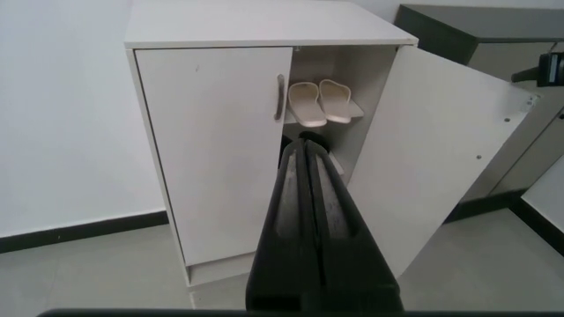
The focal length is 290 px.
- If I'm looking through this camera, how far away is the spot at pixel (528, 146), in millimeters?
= 1021
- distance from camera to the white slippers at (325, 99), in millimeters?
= 724
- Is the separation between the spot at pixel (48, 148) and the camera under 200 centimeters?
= yep
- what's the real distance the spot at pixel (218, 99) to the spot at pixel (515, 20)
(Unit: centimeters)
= 85.6
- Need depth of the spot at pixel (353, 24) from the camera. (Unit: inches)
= 22.7
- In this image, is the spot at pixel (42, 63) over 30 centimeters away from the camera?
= yep
